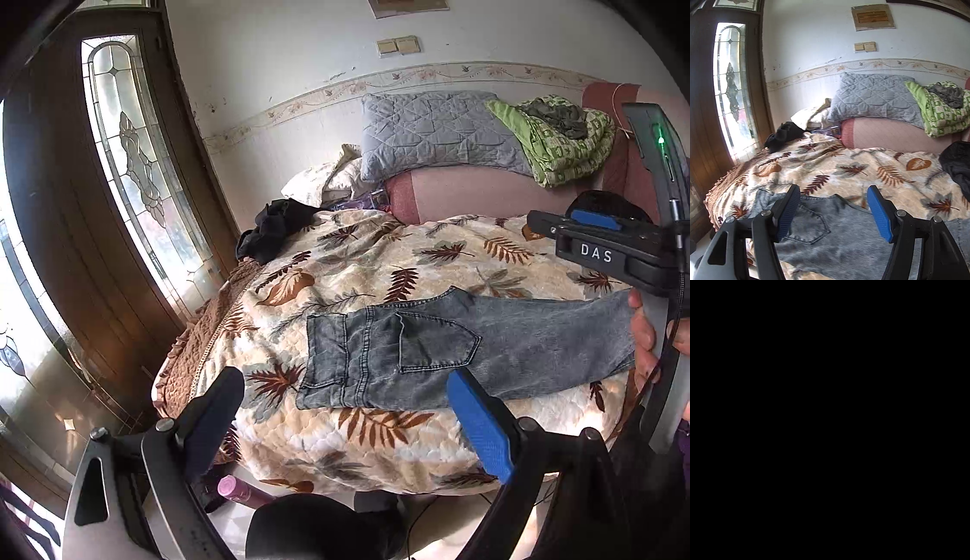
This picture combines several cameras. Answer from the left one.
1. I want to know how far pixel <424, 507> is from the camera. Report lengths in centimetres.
Around 46.4 centimetres.
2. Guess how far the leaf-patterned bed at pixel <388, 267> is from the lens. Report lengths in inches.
Looks like 25.2 inches.
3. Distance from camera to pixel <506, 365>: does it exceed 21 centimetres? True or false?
true
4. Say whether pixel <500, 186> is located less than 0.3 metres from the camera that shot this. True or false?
false
